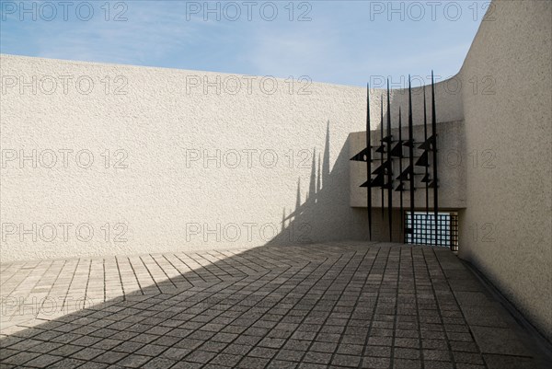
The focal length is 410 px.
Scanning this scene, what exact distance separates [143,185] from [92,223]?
1198 mm

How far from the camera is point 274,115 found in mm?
9594

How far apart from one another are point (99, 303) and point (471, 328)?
3903 mm

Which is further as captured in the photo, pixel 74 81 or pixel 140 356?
pixel 74 81

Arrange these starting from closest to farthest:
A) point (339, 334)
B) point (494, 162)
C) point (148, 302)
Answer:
point (339, 334) → point (148, 302) → point (494, 162)

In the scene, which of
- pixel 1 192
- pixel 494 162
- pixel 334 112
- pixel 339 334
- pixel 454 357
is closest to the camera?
pixel 454 357

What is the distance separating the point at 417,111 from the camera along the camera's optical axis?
34.3 ft

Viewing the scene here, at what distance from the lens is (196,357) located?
311 centimetres

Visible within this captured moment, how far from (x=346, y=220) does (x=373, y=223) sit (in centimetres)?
82

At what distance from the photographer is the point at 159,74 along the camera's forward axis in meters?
8.52

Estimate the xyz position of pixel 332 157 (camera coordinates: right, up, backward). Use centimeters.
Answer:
(142, 67, -1032)

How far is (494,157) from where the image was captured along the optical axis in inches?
220

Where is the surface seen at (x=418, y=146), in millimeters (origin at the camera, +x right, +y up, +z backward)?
(3100, 823, -9000)

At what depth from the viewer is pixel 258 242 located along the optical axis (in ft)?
31.4

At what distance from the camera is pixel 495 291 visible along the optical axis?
16.9 feet

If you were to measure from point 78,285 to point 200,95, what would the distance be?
4763 mm

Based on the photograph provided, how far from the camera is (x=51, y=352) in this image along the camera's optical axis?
321cm

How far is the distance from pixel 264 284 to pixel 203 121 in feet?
14.9

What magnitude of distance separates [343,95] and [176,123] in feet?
14.0

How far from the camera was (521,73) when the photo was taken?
4.28 metres

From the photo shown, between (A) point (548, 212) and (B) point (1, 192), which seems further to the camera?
(B) point (1, 192)

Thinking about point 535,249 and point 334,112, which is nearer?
point 535,249

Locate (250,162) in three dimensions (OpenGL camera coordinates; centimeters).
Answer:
(-58, 50, -942)
